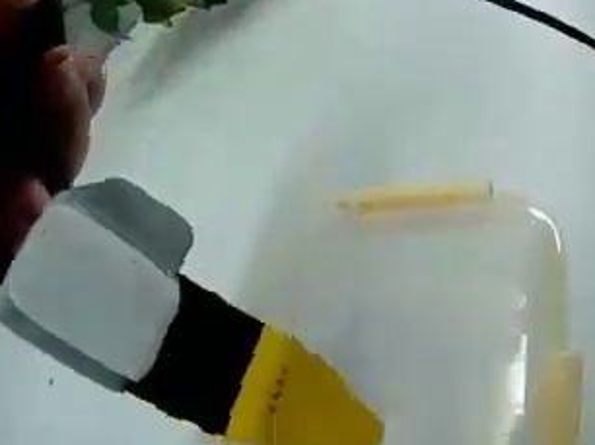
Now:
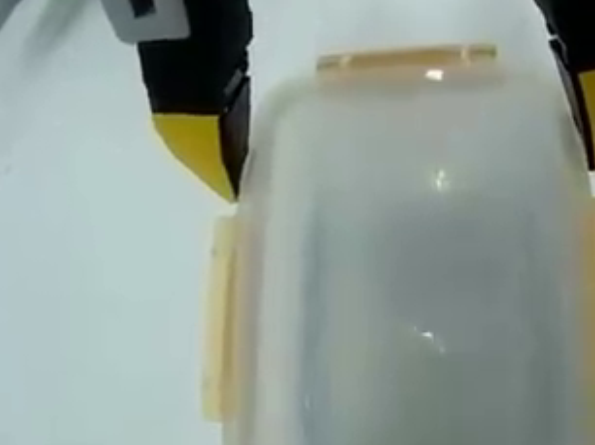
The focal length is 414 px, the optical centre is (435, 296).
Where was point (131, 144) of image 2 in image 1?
[200, 242]
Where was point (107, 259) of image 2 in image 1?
hidden
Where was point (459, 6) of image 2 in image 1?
[518, 143]
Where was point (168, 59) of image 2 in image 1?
moved
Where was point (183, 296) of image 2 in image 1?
hidden
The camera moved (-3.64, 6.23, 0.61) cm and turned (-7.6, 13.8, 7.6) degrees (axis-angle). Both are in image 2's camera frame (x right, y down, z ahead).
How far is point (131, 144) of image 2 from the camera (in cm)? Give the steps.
In image 1: (200, 242)
Lens distortion: too large to triangulate
Depth by eye ≈ 22.3 cm
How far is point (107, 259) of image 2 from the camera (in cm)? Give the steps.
In image 1: hidden, so can't triangulate
Depth by eye ≈ 20.6 cm
